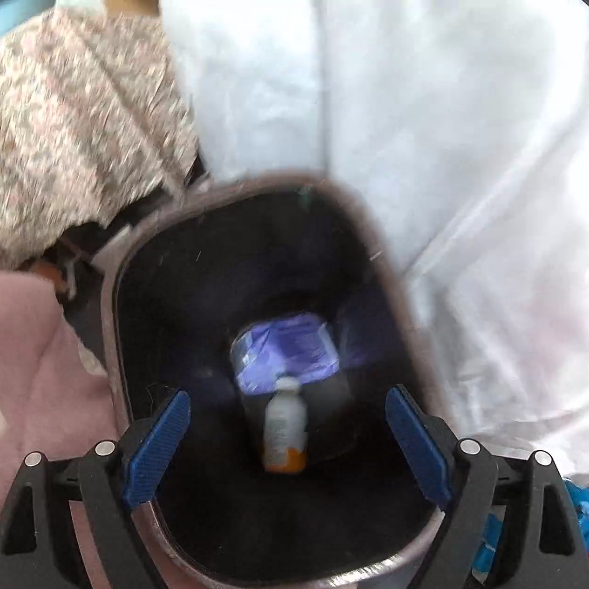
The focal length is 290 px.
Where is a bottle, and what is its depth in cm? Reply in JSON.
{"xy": [285, 431], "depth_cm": 35.7}
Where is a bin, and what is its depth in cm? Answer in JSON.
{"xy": [399, 298], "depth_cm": 16.9}
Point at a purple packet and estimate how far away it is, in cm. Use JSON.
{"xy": [287, 352], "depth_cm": 42.8}
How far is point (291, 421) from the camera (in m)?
0.363
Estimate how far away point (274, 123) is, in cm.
24.7
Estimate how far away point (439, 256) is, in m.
0.166
